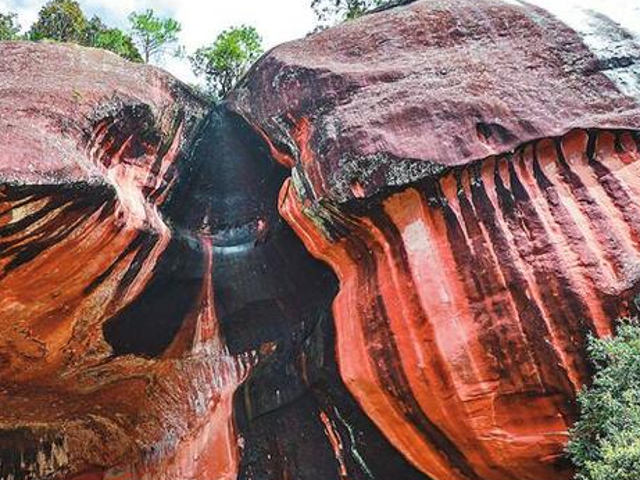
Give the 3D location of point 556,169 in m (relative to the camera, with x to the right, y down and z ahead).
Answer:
(4.33, -1.33, 12.57)

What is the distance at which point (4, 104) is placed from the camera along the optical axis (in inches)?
435

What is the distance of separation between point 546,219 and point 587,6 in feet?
23.2

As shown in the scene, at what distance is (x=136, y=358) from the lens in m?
13.5

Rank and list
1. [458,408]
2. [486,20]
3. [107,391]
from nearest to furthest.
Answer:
[458,408] → [107,391] → [486,20]

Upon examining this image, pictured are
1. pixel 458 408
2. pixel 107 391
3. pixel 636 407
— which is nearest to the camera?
pixel 636 407

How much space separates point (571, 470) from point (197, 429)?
757 centimetres

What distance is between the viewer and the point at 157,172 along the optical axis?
1548 cm

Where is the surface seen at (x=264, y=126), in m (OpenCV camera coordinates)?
(-1.63, -3.14, 16.38)

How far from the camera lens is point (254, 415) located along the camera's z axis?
13.4 m

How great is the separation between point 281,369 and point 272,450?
5.88 feet

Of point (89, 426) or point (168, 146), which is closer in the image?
point (89, 426)

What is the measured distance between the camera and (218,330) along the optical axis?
14.5 meters

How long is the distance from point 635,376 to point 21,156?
10497 mm

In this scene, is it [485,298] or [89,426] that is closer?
[485,298]

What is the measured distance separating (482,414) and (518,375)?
910 millimetres

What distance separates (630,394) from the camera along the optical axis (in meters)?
9.53

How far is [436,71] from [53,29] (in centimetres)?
2079

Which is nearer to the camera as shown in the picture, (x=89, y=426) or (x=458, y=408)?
(x=458, y=408)

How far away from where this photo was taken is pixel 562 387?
35.6 feet

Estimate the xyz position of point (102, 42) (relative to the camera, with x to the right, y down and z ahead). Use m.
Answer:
(-11.19, -10.19, 28.57)

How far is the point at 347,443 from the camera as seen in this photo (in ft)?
40.9

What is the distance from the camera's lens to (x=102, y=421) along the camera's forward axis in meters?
13.8
